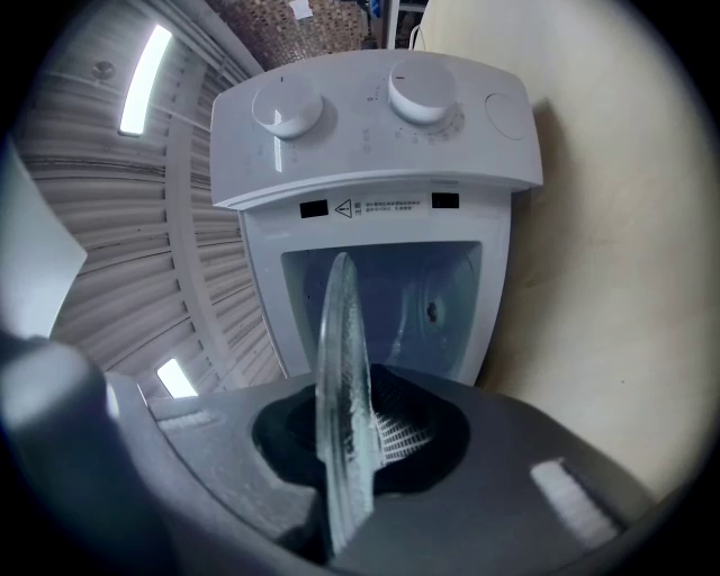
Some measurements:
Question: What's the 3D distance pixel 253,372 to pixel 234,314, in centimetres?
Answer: 99.3

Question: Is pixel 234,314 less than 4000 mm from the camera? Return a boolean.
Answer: true

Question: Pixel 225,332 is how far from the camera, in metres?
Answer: 1.823

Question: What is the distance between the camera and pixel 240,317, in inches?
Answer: 83.5

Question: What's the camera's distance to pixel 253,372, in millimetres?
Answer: 2209

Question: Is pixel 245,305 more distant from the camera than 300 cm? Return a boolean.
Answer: false

